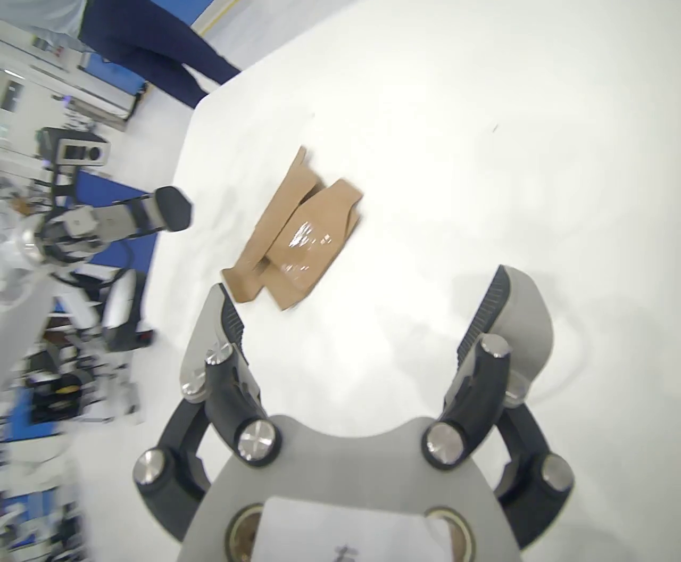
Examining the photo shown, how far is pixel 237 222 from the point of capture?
17.02 inches

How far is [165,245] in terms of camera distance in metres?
0.614

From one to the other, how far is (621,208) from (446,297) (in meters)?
0.126

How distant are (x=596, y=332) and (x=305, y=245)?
10.25 inches

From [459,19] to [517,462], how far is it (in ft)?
1.223

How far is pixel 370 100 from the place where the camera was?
306 mm

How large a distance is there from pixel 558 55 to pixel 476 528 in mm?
306

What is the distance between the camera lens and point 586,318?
0.527 ft

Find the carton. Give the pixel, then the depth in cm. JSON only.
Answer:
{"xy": [299, 233], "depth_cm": 30.7}

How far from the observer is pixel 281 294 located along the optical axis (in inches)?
12.57

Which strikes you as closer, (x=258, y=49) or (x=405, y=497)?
(x=405, y=497)

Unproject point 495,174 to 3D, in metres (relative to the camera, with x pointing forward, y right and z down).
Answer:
(0.209, 0.122, -0.078)

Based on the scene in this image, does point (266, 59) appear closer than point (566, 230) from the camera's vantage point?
No

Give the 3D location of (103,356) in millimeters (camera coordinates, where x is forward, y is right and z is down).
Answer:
(2910, -2962, 1058)

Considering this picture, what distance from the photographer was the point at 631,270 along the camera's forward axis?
15.1cm

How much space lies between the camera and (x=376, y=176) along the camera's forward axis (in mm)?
279

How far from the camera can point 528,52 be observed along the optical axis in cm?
21.0

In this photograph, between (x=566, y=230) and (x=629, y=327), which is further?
(x=566, y=230)
